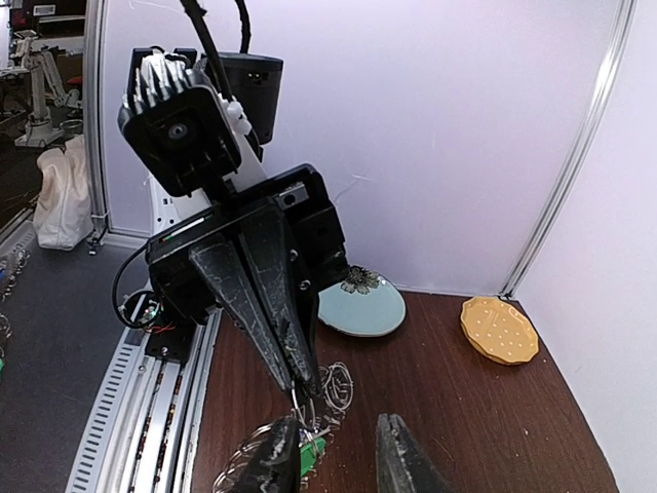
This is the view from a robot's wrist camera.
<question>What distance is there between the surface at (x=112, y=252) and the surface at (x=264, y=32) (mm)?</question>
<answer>Estimated: 520 mm.</answer>
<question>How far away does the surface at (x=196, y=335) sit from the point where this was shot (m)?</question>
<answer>0.527 m or so.</answer>
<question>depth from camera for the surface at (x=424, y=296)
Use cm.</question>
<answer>Around 74.3 cm.</answer>
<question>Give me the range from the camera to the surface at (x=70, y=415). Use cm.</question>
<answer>Roughly 34.0 cm from the viewpoint.</answer>
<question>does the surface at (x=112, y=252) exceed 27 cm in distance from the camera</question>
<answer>yes</answer>
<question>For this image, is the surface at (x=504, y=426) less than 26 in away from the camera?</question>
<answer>yes</answer>
